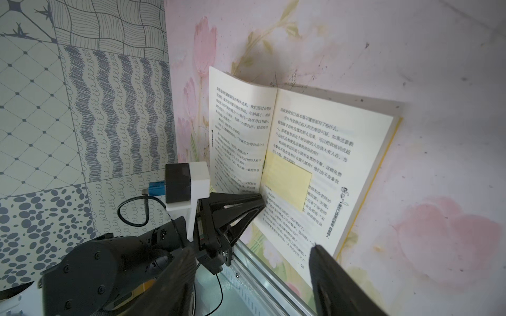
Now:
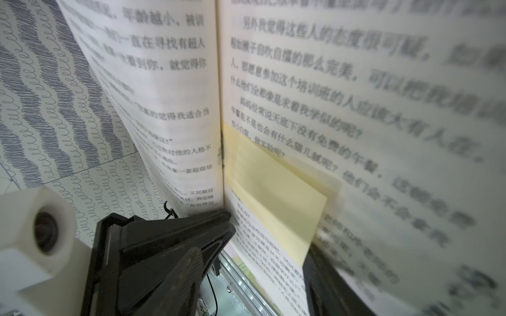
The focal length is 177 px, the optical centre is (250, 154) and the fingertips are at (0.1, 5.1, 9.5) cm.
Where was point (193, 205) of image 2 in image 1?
[243, 191]
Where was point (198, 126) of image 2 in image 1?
[259, 150]
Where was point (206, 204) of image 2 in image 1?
[250, 192]
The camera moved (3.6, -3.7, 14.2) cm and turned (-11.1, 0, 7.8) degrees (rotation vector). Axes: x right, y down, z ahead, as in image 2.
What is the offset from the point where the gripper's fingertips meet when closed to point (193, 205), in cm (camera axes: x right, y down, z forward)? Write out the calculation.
In image 1: (243, 191)
Lens distortion: small
Without the rotation = (243, 191) rotated by (11.1, 0, -7.8) degrees = (246, 157)
Disparity in x = 246 - 193 = 53 px
Pixels from centre = 246 - 250 = -4 px
Depth = (focal length * move right - pixels from centre * move ahead) / disparity = (177 * 3.6 - (-4) * 14.2) / 53 = (637.2 - (-56.8)) / 53 = 694 / 53 = 13.1 cm
Right of the camera ~ -4.3 cm
Down from the camera ~ 3.5 cm
From the fingertips = (right, down, depth) - fingertips = (-4.3, 3.5, 13.1) - (0.1, 5.1, 9.5) = (-4.4, -1.6, 3.6) cm
Between the fingers? no
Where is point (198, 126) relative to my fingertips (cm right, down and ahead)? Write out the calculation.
In image 1: (259, 150)
Lens distortion: small
Without the rotation = (259, 150) rotated by (11.1, 0, -7.8) degrees = (256, 114)
Disparity in x = 256 - 198 = 58 px
Pixels from centre = 256 - 250 = 6 px
Depth = (focal length * move right - pixels from centre * move ahead) / disparity = (177 * 3.6 - 6 * 14.2) / 58 = (637.2 - 85.2) / 58 = 552 / 58 = 9.5 cm
Right of the camera = (x - centre x) * depth / focal length = (198 - 250) * 9.5 / 177 = -2.8 cm
Down from the camera = (y - centre y) * depth / focal length = (126 - 154) * 9.5 / 177 = -1.5 cm
From the fingertips = (right, down, depth) - fingertips = (-2.8, -1.5, 9.5) - (0.1, 5.1, 9.5) = (-2.9, -6.6, 0.0) cm
Between the fingers? no
